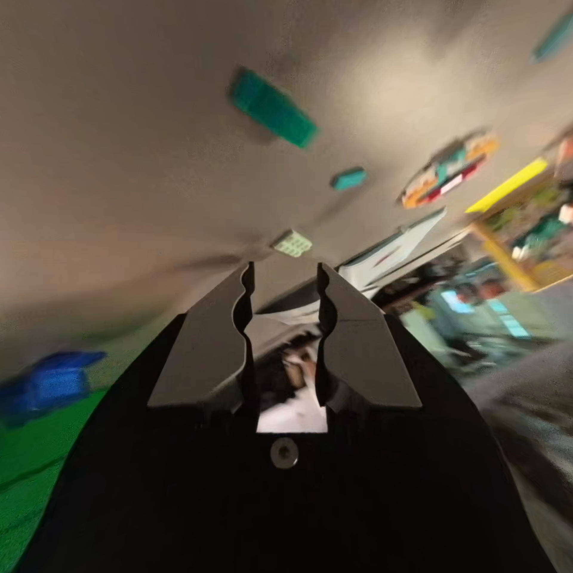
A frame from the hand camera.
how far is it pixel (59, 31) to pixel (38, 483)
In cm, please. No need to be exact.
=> ~28 cm
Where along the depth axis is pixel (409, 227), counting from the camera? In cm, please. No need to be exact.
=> ~26 cm
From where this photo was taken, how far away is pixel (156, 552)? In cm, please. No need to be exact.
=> ~4 cm
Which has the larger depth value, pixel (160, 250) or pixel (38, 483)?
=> Pixel (38, 483)
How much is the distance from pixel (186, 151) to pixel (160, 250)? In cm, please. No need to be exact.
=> ~5 cm
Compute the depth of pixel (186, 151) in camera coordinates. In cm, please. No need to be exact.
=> ~7 cm
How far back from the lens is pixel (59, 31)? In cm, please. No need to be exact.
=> ~4 cm
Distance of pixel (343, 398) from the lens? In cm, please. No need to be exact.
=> ~7 cm
